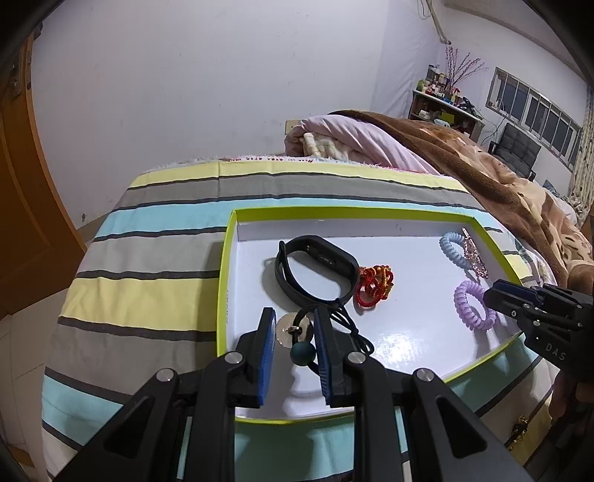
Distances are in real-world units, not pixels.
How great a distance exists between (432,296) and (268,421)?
164mm

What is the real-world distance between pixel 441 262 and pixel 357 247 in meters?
0.097

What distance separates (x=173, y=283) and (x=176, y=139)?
41.15 inches

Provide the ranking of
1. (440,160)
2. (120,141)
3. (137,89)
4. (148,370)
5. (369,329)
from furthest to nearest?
(120,141) > (137,89) > (440,160) > (369,329) > (148,370)

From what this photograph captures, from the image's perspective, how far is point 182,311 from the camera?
145mm

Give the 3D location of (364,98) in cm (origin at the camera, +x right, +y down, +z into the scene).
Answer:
(54.0, -118.2, 137.1)

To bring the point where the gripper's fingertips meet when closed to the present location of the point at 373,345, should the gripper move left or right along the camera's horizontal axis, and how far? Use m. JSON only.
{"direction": "right", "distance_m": 0.055}

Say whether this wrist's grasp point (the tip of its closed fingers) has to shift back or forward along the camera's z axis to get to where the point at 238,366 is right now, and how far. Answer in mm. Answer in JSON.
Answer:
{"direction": "back", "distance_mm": 59}

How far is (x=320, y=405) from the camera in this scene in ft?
0.364

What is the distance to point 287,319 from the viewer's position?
0.125m

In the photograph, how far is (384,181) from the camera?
30.4cm

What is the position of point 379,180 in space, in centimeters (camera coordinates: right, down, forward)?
(12.5, -11.0, 30.5)

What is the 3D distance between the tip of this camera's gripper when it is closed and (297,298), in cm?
2.3

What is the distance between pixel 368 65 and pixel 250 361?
73.09 inches

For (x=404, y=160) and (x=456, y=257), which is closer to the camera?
(x=456, y=257)

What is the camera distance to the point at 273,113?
1.099 meters

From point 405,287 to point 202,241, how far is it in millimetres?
181

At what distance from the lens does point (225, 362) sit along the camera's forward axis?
7.3 cm

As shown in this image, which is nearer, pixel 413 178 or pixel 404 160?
pixel 413 178

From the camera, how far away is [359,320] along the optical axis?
152mm

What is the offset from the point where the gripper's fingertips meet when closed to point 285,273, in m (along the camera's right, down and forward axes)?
(-0.005, -0.022, 0.026)

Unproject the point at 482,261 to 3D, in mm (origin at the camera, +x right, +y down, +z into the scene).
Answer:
(220, 8, 199)

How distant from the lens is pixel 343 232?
0.679 feet

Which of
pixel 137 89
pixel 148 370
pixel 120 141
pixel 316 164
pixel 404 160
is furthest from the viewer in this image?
pixel 120 141

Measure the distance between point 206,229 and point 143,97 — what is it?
0.975 m

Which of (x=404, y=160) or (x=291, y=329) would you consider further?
(x=404, y=160)

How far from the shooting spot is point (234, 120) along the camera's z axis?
1.005 metres
